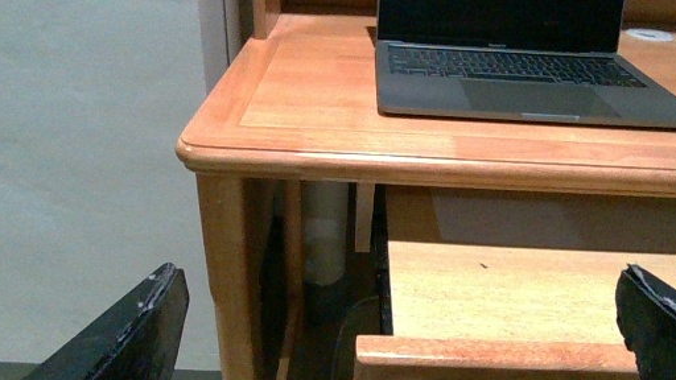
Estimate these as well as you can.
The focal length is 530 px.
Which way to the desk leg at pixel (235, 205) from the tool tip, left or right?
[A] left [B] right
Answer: A
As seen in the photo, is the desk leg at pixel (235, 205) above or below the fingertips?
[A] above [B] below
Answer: A
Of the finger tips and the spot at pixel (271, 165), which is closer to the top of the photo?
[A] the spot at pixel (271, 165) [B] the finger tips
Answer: A
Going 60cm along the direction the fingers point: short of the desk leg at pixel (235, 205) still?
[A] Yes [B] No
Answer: B
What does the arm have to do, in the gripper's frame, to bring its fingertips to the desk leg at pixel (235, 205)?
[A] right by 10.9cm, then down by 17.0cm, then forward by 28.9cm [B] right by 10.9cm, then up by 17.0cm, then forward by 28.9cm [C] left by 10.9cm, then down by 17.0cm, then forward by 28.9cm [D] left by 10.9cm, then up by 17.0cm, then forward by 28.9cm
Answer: C
